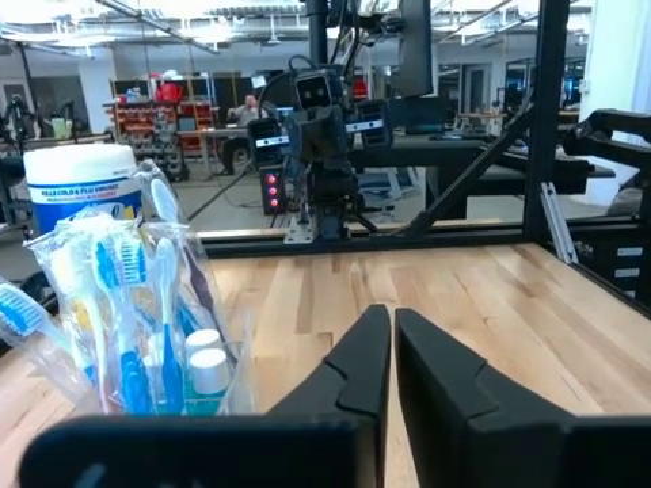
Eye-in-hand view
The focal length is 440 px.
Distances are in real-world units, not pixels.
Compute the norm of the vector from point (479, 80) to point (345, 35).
The distance is about 3168 millimetres.
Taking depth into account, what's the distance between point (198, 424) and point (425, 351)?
Approximately 52 millimetres.
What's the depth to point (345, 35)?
Roughly 637 millimetres from the viewpoint.
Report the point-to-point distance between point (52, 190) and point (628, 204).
835 millimetres or so.
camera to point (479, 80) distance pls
3402 millimetres from the camera.
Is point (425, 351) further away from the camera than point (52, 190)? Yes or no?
No.
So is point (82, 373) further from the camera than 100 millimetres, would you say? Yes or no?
Yes.
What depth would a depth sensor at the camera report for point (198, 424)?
The camera is 36 millimetres from point (198, 424).
